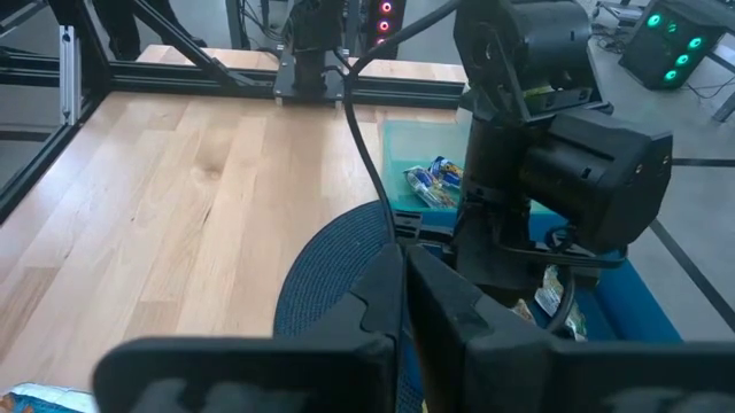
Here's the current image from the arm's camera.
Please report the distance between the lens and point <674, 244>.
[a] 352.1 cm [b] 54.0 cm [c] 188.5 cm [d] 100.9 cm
c
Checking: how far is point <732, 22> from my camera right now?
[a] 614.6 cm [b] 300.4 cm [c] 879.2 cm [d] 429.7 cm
b
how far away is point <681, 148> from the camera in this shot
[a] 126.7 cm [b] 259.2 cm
b
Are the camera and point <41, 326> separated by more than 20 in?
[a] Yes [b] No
b
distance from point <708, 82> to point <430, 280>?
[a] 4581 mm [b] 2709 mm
a
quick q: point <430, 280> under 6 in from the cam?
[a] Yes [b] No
a
